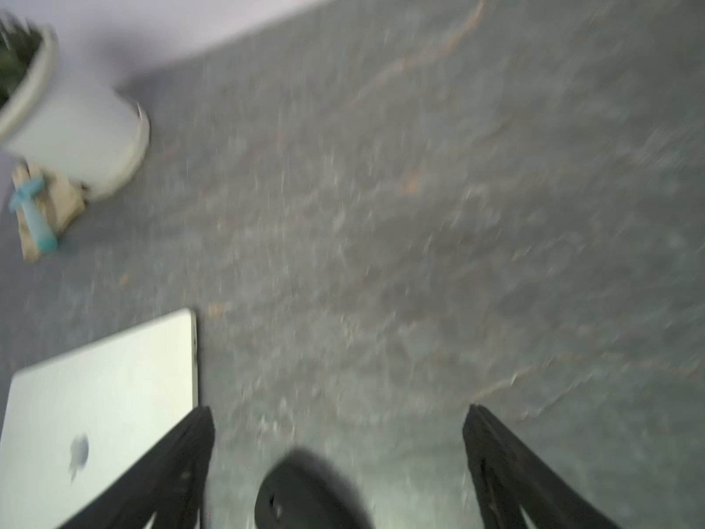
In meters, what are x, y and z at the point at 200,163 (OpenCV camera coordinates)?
(-0.209, -0.129, 0.392)

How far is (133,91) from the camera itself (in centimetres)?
50.2

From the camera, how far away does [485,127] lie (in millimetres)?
284

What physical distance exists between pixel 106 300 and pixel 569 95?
1.834 ft

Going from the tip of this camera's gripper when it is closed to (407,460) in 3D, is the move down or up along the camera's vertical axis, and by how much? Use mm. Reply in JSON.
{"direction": "down", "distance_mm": 89}

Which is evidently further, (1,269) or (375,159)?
(1,269)

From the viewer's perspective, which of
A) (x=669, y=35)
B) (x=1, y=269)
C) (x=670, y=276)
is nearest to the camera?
(x=670, y=276)

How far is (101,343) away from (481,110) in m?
0.50

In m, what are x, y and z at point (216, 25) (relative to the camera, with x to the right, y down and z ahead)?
(-0.216, -0.351, 0.447)

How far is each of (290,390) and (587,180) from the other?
29.7 centimetres

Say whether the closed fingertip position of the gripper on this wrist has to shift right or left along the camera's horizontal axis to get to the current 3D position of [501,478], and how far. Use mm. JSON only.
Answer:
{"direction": "right", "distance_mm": 46}

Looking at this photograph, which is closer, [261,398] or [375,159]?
[261,398]

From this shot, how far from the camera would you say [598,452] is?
200mm

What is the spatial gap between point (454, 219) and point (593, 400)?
0.501 feet

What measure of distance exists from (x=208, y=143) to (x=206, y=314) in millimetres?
227

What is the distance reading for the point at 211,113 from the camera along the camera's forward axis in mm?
415

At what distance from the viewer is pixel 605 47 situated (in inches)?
10.75

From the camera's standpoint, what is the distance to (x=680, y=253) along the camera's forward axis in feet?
0.71

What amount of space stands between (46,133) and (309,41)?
0.35 meters

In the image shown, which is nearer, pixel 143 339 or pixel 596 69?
pixel 596 69

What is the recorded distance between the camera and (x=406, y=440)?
23.2 centimetres

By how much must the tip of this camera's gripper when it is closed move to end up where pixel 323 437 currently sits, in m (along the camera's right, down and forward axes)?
(-0.020, 0.086, 0.154)

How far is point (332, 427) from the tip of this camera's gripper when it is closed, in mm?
173

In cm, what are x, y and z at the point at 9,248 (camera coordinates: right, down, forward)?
(-59.9, -2.6, 48.2)

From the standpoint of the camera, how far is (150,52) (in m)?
0.49

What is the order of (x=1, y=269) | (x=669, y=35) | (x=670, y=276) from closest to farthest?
(x=670, y=276) → (x=669, y=35) → (x=1, y=269)

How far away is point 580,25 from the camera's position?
0.28 metres
